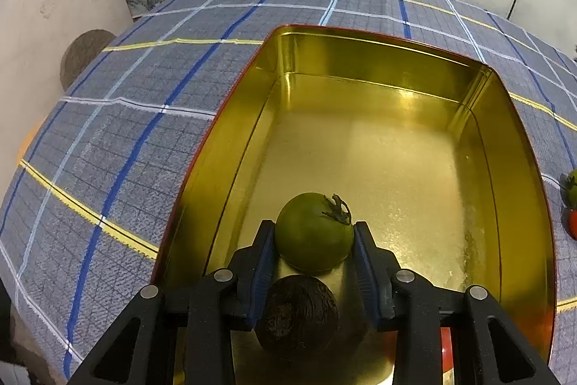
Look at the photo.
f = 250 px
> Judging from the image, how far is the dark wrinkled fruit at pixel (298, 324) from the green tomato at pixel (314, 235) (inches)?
1.5in.
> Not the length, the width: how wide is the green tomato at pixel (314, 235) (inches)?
1.4in.
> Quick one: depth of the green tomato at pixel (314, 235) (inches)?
3.9in.
